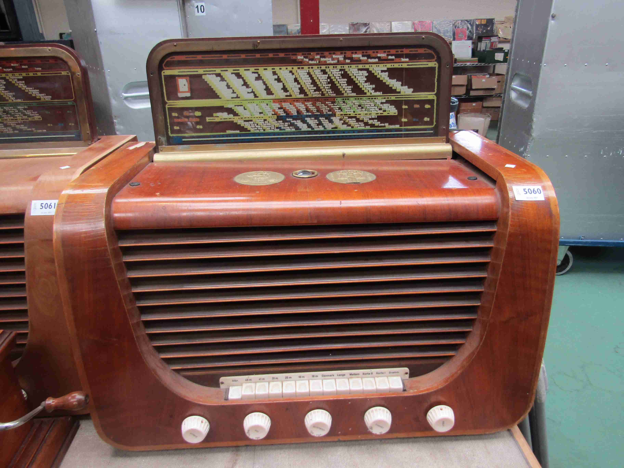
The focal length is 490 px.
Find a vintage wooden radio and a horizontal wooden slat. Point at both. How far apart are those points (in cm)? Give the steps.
Vintage wooden radio: pixel (306, 254), depth ≈ 56.7 cm
Horizontal wooden slat: pixel (295, 234), depth ≈ 56.6 cm
Gap in the image plane ≈ 2.6 cm
Depth gap = 56.7 - 56.6 = 0.1 cm
Total distance = √(gap in the image plane² + depth gap²) = √(2.6² + 0.1²) = 2.6 cm
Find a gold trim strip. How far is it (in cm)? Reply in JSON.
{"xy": [313, 153], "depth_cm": 75.3}
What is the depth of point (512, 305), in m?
0.569
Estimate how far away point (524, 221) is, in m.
0.545
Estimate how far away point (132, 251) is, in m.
0.565
